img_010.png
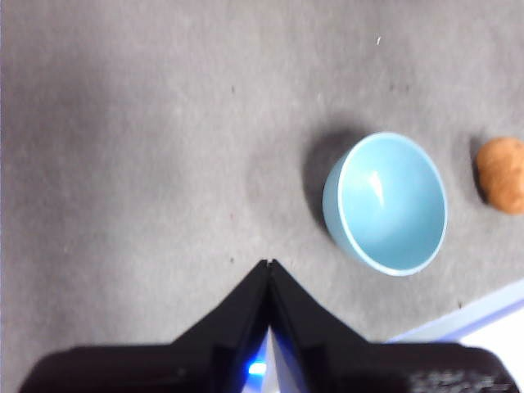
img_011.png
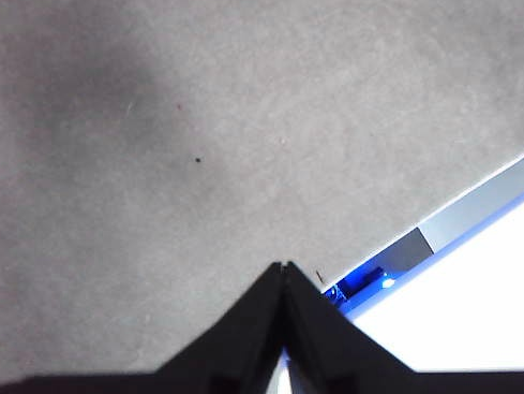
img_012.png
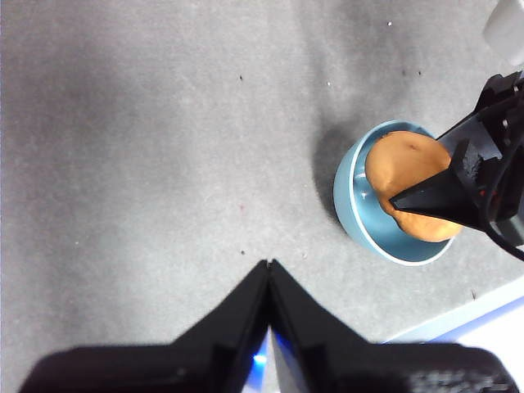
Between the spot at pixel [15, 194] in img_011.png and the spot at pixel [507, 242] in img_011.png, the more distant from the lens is the spot at pixel [507, 242] in img_011.png.
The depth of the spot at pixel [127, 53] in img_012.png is 28.0 centimetres.
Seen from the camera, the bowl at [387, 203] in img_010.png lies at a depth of 37.4 centimetres.
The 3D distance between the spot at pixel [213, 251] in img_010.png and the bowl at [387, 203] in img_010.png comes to 18.5 centimetres.
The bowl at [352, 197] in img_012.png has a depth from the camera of 28.5 centimetres.
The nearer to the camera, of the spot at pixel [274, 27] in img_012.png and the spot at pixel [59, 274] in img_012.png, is the spot at pixel [59, 274] in img_012.png.
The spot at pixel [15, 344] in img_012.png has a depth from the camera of 22.9 centimetres.
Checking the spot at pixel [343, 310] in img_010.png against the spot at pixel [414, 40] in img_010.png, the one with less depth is the spot at pixel [343, 310] in img_010.png.
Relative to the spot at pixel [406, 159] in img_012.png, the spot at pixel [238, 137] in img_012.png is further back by 4.1 centimetres.
